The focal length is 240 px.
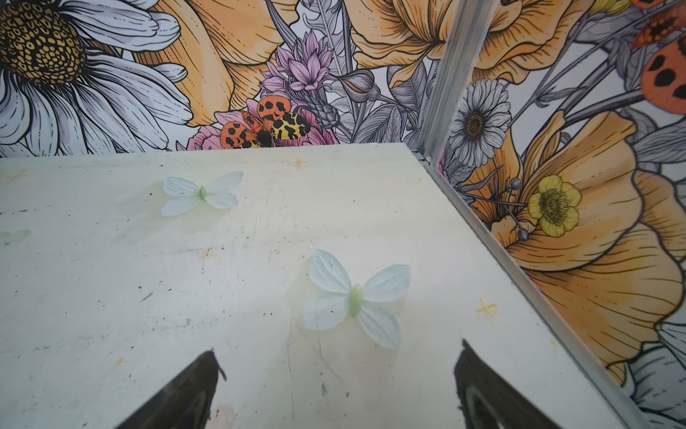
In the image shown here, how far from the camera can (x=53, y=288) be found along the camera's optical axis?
0.216m

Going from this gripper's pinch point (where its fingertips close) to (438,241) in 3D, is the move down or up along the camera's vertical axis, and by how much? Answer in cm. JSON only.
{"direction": "up", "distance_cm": 3.5}

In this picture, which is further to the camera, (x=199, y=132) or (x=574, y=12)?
(x=199, y=132)

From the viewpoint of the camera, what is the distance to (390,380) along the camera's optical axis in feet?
0.590

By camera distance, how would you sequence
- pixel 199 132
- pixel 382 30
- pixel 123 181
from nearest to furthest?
pixel 123 181 → pixel 382 30 → pixel 199 132

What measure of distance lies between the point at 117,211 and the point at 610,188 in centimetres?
52.6

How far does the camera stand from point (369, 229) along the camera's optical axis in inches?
11.33

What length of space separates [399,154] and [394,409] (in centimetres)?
35.2

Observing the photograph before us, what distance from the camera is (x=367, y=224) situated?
11.58 inches

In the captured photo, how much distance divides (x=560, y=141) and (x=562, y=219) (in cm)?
8.1

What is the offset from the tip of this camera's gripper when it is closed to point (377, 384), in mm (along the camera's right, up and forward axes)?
(32, -58, 83)

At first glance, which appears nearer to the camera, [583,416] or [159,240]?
[583,416]

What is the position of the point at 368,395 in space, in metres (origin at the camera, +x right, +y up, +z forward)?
(0.024, -0.113, 0.172)

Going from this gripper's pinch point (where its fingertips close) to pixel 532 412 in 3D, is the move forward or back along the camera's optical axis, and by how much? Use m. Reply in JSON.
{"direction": "back", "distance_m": 0.032}

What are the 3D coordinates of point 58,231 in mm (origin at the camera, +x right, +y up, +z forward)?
(-304, -3, 262)

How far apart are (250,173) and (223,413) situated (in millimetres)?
278

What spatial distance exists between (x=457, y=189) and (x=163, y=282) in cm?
45.0

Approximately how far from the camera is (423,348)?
197 millimetres

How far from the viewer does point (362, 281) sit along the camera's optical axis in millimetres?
238

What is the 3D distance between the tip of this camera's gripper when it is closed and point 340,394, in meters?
0.099

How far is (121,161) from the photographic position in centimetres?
36.0

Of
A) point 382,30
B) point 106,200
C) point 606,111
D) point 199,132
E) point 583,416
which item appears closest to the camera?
point 583,416

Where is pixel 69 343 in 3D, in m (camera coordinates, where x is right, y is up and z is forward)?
(-0.207, -0.084, 0.186)

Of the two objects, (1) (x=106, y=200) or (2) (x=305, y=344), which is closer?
(2) (x=305, y=344)

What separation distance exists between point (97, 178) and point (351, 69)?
0.394 metres

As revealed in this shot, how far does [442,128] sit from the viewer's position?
1.442 ft

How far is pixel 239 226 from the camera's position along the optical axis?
28.0cm
